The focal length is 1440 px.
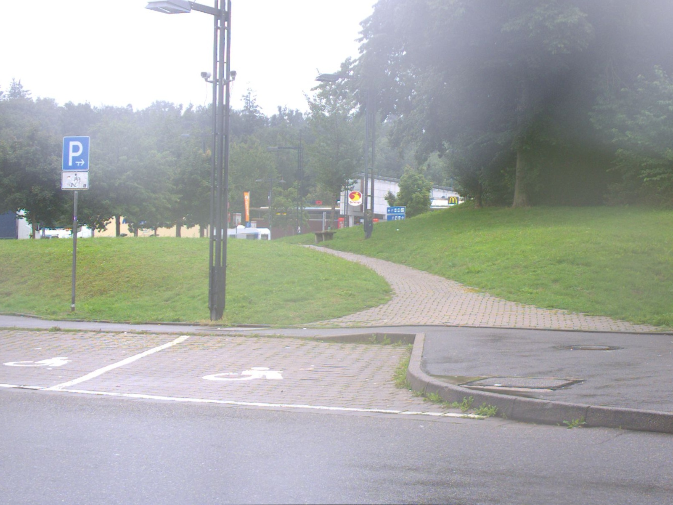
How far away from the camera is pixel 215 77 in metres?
23.2

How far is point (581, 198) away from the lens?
49.8m

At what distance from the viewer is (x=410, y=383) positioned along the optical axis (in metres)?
14.4

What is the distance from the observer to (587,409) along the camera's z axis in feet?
37.5

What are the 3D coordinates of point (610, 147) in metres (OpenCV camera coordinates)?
(9.21, -3.53, 48.45)

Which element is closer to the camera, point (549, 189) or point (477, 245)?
point (477, 245)

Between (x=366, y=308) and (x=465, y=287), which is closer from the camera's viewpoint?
(x=366, y=308)

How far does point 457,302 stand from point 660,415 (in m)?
13.6

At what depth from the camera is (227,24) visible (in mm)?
23180

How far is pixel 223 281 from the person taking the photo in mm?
23350

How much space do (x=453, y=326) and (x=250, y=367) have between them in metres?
4.71

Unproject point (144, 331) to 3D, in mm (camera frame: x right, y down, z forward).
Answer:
(-2866, 1165, 21483)

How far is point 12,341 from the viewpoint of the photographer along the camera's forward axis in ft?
68.9

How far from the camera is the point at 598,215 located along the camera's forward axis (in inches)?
1616

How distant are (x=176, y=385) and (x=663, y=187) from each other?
1138 inches

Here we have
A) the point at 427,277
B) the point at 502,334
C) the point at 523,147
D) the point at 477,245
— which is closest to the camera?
the point at 502,334

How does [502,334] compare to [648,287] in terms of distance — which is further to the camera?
[648,287]

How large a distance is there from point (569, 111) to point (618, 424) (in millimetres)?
35459

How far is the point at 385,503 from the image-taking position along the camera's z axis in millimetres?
8110

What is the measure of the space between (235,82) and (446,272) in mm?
10485

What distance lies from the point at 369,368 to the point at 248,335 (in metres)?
4.64

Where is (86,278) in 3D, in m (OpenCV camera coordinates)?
(-5.06, 0.52, 29.12)

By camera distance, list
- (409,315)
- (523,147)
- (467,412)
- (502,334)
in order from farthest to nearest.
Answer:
(523,147), (409,315), (502,334), (467,412)
